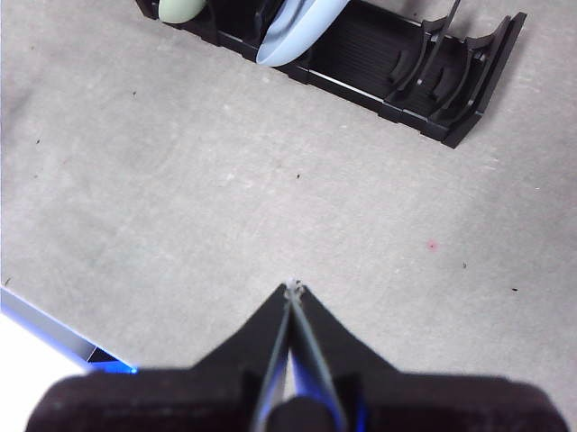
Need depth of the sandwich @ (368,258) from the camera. I'd need a view that shows the sandwich, and this one doesn't.
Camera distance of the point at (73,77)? 48.0 cm
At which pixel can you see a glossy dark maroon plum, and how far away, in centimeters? This photo doesn't show any glossy dark maroon plum.
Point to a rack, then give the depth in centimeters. (424,71), 38.3 cm
